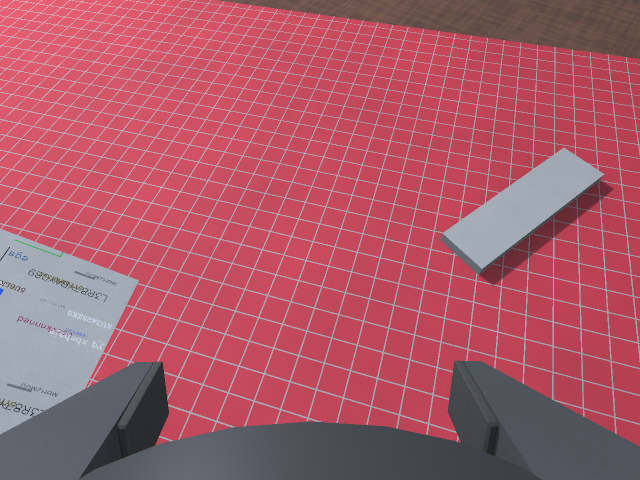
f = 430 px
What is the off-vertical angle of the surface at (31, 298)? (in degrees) 63 deg
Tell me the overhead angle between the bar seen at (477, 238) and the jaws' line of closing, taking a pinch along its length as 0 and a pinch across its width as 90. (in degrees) 36 deg
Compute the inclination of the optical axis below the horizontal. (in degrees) 57 deg
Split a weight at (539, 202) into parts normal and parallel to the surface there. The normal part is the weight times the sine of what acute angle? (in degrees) 90 deg
